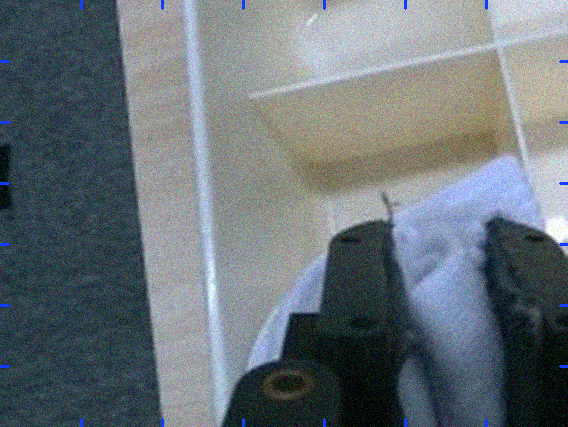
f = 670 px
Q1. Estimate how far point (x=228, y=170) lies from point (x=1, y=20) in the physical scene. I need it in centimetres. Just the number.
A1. 104.8

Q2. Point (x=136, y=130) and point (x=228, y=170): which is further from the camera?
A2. point (x=136, y=130)

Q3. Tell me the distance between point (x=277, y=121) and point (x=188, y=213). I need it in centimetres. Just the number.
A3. 5.3

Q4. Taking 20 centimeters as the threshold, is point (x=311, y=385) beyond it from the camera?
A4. No.

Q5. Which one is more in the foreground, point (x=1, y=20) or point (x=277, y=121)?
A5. point (x=277, y=121)

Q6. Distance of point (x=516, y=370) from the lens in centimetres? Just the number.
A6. 7.8

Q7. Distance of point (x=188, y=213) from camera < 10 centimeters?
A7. No.

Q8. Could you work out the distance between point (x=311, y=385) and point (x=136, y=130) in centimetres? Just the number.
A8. 16.3

